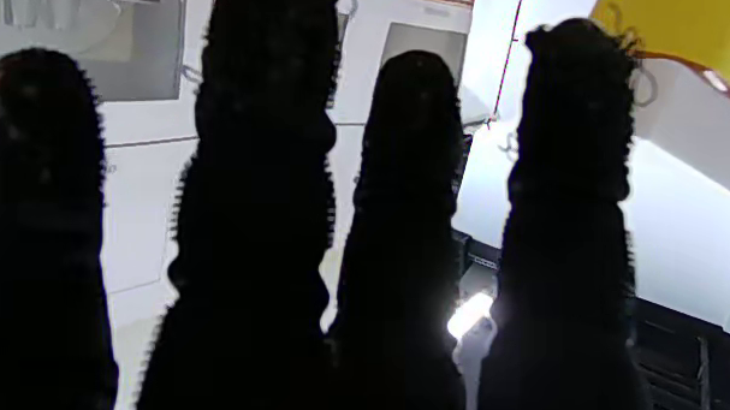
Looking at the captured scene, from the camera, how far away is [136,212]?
70.1 centimetres

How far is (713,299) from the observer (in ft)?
13.655

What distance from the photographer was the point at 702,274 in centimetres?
408.5

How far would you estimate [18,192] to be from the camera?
8.2 centimetres

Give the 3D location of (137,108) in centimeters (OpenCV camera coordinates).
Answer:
(-23.7, -10.1, 66.5)

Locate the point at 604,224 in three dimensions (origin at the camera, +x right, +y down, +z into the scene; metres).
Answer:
(0.040, 0.003, 0.114)

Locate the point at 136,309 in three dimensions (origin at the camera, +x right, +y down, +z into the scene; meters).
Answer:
(-0.258, 0.116, 0.741)

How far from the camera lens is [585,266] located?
11.1 cm

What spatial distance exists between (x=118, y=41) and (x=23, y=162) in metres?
0.596

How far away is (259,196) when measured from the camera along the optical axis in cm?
8.6

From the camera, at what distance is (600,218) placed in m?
0.113

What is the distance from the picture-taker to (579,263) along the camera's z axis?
0.365 feet

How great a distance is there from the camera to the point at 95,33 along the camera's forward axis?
59.6cm
